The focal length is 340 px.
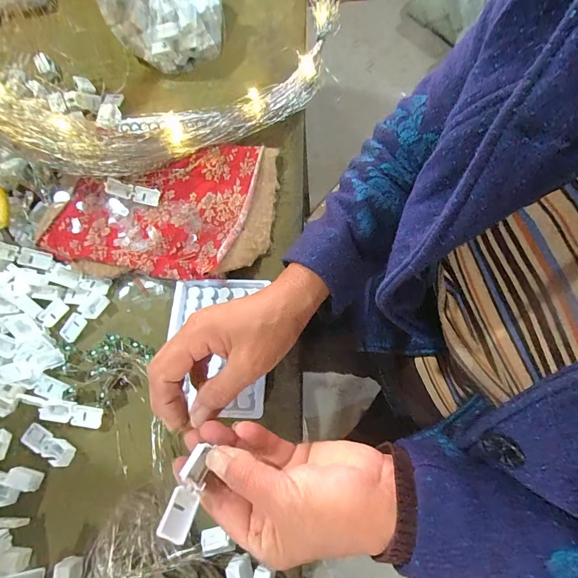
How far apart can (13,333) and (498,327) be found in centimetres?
43.4

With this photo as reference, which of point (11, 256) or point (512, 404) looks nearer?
point (512, 404)

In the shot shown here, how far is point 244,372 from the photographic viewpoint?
9.66 inches

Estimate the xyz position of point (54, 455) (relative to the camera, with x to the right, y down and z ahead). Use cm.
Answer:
(-20.5, 14.7, 32.4)

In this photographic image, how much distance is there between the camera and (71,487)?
32.9 cm

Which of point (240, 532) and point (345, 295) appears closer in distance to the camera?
point (240, 532)

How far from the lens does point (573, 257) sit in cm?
19.3

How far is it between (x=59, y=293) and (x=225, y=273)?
17.4 cm

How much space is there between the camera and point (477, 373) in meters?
0.261

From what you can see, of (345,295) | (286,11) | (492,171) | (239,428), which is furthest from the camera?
(286,11)

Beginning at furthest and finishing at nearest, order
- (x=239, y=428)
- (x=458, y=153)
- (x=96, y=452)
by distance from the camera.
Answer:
(x=96, y=452), (x=239, y=428), (x=458, y=153)

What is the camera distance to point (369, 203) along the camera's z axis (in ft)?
0.980

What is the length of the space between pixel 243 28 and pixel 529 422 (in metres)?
0.564

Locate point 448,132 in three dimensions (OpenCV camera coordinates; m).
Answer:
(0.106, -0.104, 0.218)

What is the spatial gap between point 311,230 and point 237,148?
163 mm

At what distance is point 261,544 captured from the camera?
21.5cm

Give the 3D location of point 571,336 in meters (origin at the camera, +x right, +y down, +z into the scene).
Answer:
(0.172, 0.029, 0.195)

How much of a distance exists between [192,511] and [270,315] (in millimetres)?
132

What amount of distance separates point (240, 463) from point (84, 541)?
19.9cm

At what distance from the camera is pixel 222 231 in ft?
1.227

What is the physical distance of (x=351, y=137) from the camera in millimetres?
1344

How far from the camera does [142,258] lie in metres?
0.367
